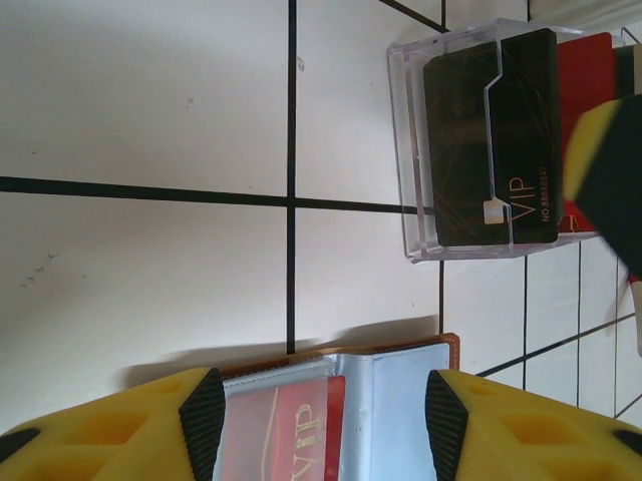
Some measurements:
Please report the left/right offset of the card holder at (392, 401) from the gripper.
Right 3.2 cm
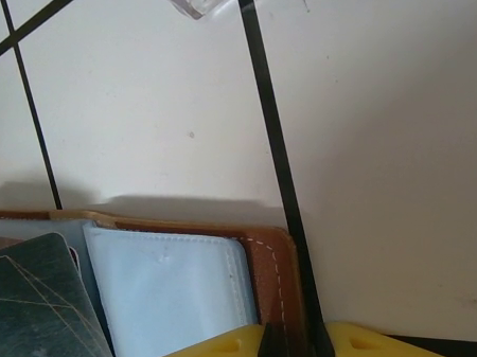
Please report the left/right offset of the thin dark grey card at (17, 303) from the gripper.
Left 8.7 cm
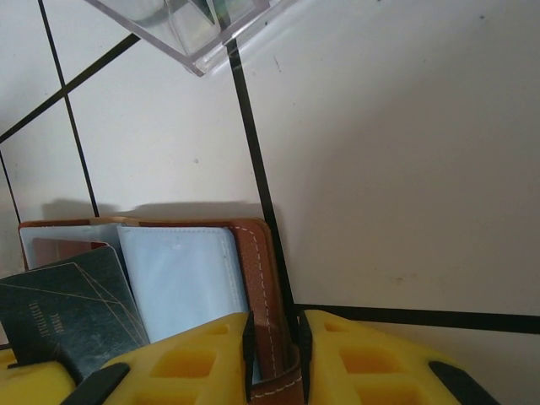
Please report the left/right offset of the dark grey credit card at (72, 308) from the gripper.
Left 8.3 cm
